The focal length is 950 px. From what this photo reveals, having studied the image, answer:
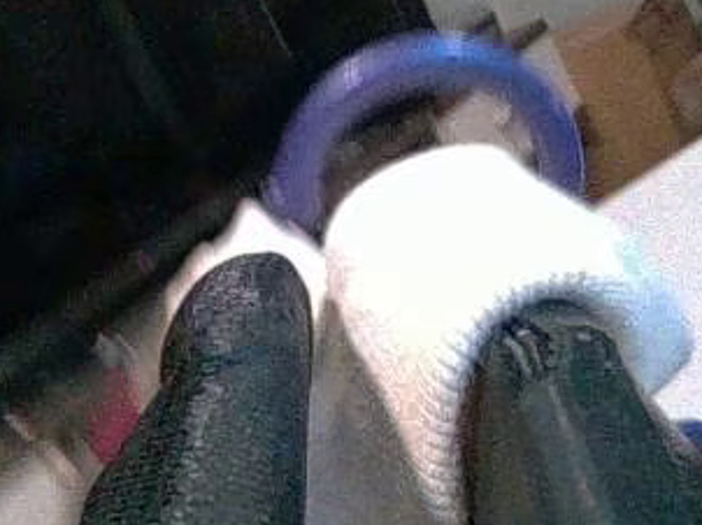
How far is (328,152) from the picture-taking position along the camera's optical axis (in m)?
0.159

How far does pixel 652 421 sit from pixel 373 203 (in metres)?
0.043

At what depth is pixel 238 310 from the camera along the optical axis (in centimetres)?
8.4

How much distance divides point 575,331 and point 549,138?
0.084 metres

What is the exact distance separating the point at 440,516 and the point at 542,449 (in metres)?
0.020

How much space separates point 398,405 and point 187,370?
0.021m

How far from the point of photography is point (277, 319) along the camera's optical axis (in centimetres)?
8.3

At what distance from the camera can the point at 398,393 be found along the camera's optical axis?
86mm

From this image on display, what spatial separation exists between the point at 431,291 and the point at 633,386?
0.79 inches

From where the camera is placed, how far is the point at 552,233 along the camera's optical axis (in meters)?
0.086

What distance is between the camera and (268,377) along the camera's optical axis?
0.245 feet

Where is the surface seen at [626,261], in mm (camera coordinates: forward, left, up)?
(87, -25, 0)

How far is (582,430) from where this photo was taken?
67 millimetres

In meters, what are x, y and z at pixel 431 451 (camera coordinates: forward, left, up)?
(0.083, -0.007, -0.016)

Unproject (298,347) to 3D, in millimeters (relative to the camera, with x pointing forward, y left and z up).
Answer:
(82, 5, -7)

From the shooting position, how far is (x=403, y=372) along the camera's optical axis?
8.6 cm

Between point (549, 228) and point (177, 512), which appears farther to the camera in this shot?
point (549, 228)

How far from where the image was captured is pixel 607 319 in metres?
0.085
